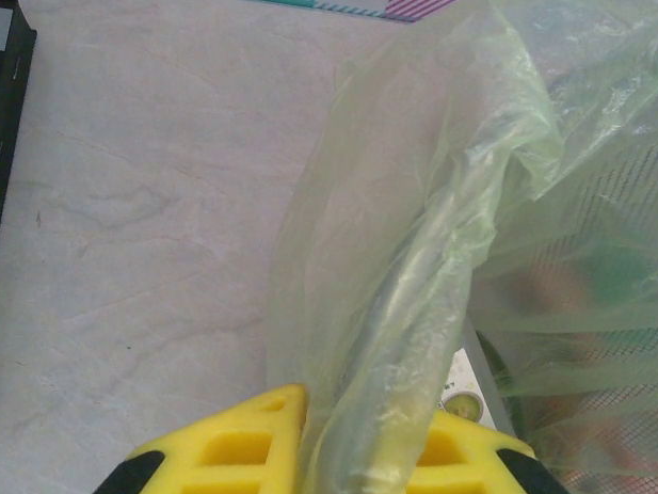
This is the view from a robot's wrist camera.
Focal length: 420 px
1. How far apart are the spot at pixel (241, 32) and the spot at pixel (181, 474) in real space, point to point? In cm, please.
45.8 centimeters
2. is the spot at pixel (185, 338) closer than 80 centimeters to the camera
yes
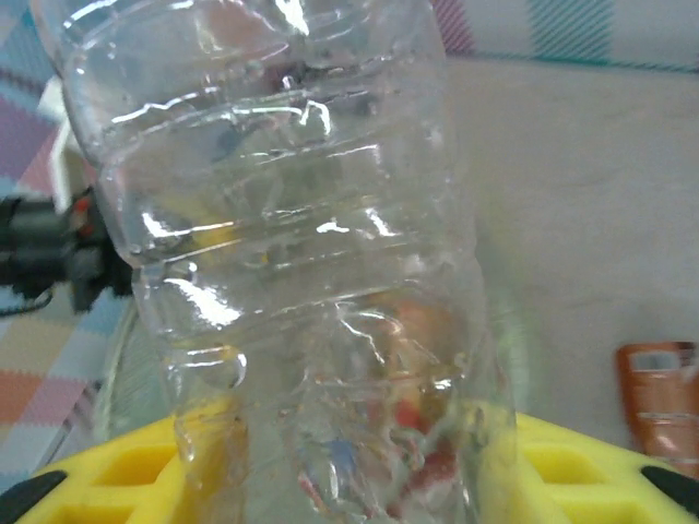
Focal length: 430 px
3. How far apart are the spot at pixel (164, 478) and the spot at pixel (575, 104) in real space, point to point? In cm, please.
56.9 centimeters
4. is the spot at pixel (156, 449) closer than 4 centimeters to the camera
no
